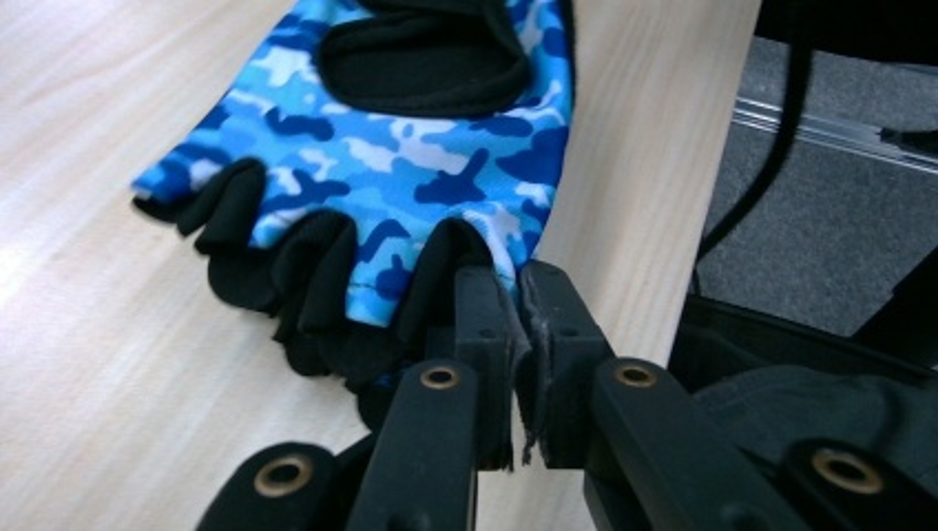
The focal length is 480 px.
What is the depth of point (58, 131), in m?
0.185
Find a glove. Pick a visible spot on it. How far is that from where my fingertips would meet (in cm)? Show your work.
Where the fingertips would meet: pixel (510, 297), depth ≈ 11.4 cm
Glove: pixel (379, 136), depth ≈ 9.2 cm
Forward = object depth - fingertip depth = 9.2 - 11.4 = -2.2 cm
Right of the fingertips ≈ -2.7 cm
Down from the fingertips ≈ -3.2 cm
Total distance = √(forward² + right² + down²) = √((-2.2)² + (-2.7)² + (-3.2)²) = 4.7 cm
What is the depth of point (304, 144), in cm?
9.4
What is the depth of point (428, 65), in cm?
10.4
